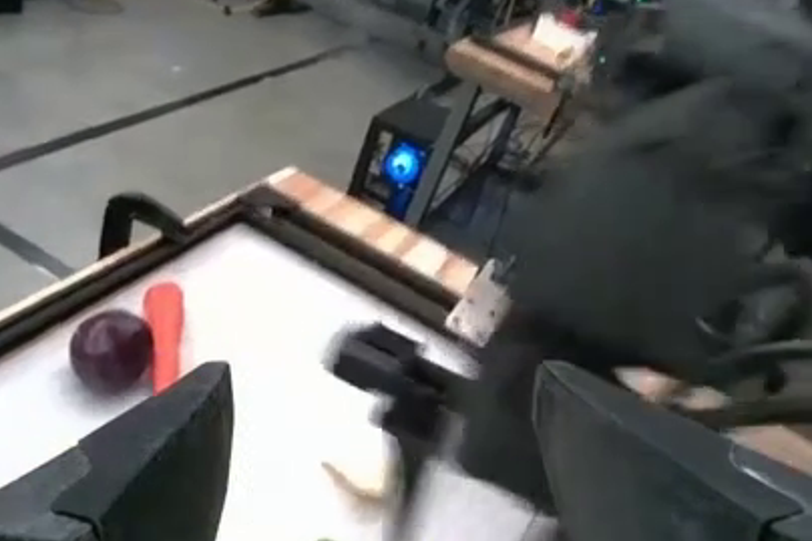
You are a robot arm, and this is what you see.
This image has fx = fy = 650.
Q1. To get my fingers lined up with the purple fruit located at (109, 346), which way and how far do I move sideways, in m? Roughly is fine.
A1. 0.18 to the left

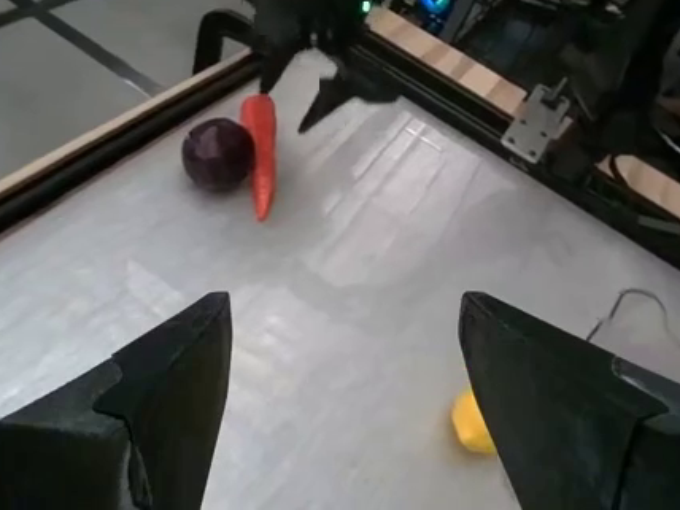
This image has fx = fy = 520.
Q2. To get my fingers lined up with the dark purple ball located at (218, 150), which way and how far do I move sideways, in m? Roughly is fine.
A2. 0.08 to the left

